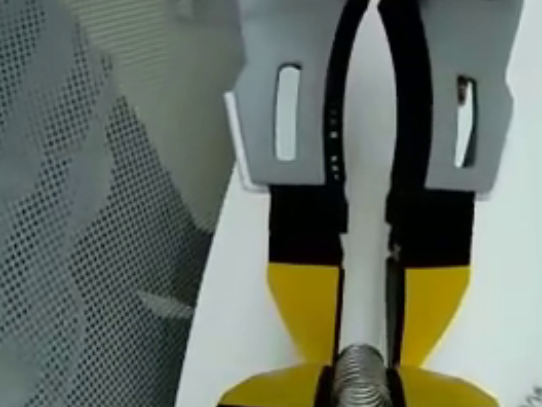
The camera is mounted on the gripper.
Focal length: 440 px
What's the camera's distance to point (x=442, y=142) in cm?
11.4
How far off is point (x=35, y=95) from whoever took this picture in cm?
20.7
From where the camera sits, does point (x=473, y=68) lie nearer than point (x=384, y=120)? (Y/N)
Y
what is distance of point (x=161, y=288) to the camera
Answer in cm.
27.1
Under 45 cm from the camera, point (x=115, y=75)? (Y/N)
Y
how far point (x=384, y=120) from point (x=161, y=288)
Answer in cm.
17.5
the depth at point (x=382, y=58) in cm?
26.8
